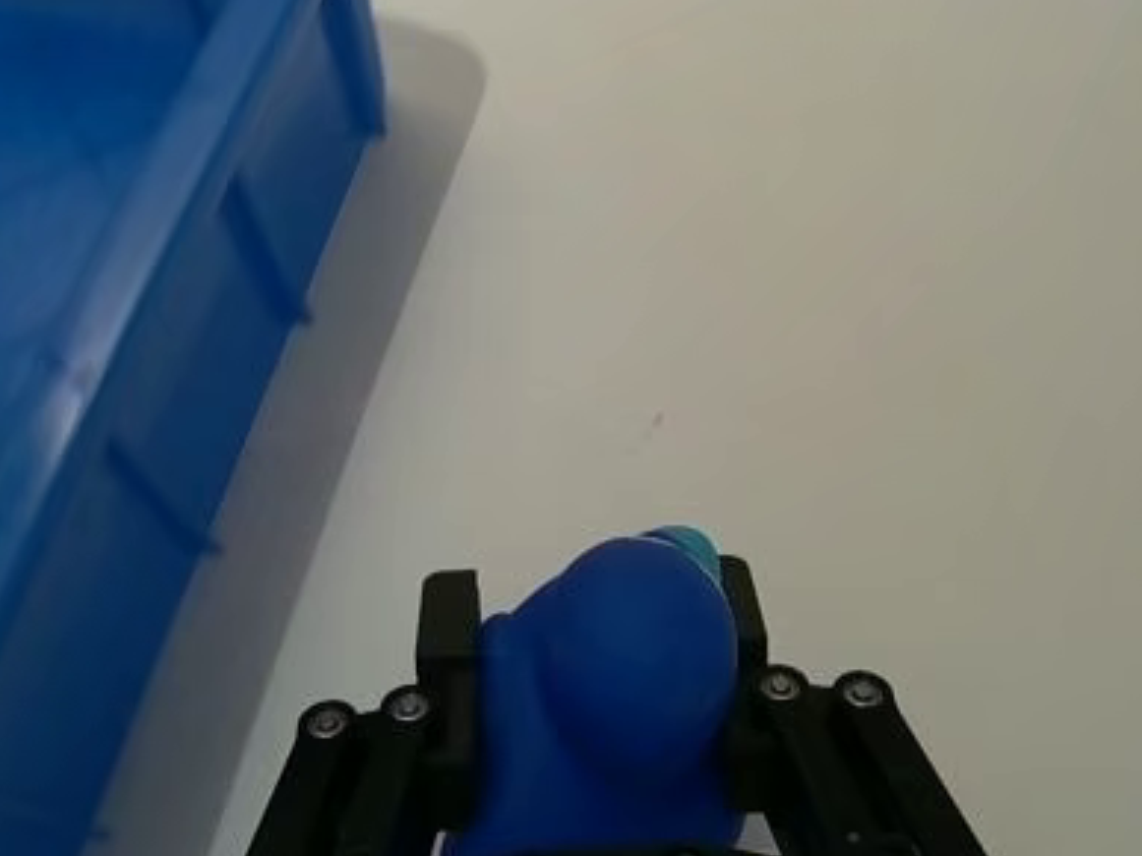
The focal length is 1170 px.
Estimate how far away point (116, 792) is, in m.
0.186
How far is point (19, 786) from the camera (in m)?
0.156
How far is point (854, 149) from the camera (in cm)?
25.0
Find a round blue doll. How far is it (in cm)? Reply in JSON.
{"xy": [600, 698], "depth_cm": 14.5}
